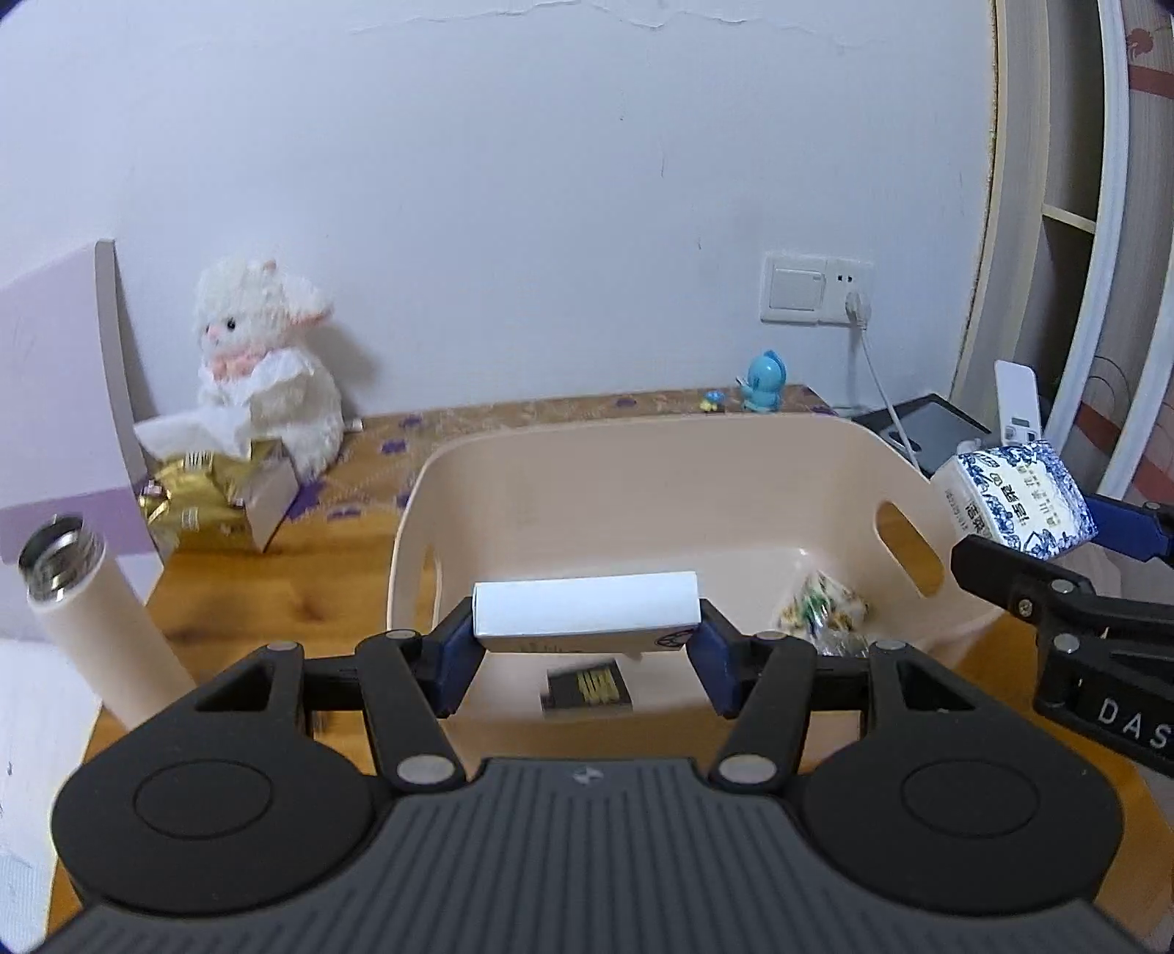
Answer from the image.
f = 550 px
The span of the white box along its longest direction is six centimetres.
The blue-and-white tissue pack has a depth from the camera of fourteen centimetres.
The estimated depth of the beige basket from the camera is thirty-six centimetres.
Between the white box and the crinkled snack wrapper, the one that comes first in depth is the white box.
